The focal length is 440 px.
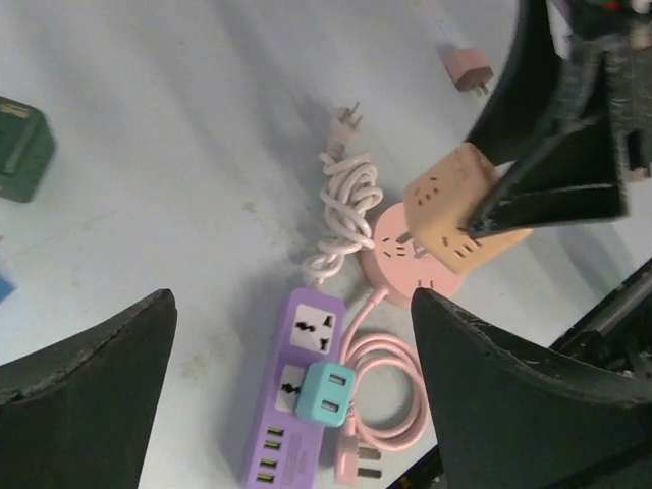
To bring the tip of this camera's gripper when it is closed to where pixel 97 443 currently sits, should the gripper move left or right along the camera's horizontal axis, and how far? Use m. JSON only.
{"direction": "left", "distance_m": 0.037}

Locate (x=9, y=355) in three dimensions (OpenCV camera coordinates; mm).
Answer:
(-225, 79, 296)

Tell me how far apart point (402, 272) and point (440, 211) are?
13.9 cm

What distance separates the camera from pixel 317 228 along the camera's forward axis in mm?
417

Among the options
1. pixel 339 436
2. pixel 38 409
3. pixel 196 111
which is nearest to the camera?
pixel 38 409

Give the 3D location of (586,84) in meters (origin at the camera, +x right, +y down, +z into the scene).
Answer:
(0.114, -0.070, 0.197)

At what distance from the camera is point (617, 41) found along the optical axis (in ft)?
0.604

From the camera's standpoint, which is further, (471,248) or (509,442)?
(471,248)

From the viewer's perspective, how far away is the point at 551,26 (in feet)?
0.835

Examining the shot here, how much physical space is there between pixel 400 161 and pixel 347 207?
0.117 m

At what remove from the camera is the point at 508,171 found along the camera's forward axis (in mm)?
245

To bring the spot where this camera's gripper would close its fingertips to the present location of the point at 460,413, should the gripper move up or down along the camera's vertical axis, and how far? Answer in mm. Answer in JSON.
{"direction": "down", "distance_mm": 23}

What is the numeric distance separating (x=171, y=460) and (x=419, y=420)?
0.206m

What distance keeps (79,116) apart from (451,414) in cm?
38.8

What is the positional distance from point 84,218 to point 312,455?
0.258m

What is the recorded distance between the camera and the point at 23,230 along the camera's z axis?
0.324 meters

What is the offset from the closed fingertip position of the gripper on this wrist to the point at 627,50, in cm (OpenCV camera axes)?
(13.4, -9.8, 3.6)

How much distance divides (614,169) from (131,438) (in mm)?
243

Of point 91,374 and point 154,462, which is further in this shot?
point 154,462

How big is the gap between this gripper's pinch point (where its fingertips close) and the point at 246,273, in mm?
237

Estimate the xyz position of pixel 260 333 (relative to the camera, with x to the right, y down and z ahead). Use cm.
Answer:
(-5.6, 7.5, 36.6)

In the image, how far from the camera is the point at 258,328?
36.7 cm

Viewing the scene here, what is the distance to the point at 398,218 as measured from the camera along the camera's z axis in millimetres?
421

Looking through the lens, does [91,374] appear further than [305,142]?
No

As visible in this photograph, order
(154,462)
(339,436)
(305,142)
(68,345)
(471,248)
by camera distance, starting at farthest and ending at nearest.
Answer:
(305,142) → (339,436) → (154,462) → (471,248) → (68,345)

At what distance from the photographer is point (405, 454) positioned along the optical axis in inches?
14.90

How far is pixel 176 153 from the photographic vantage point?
390 mm
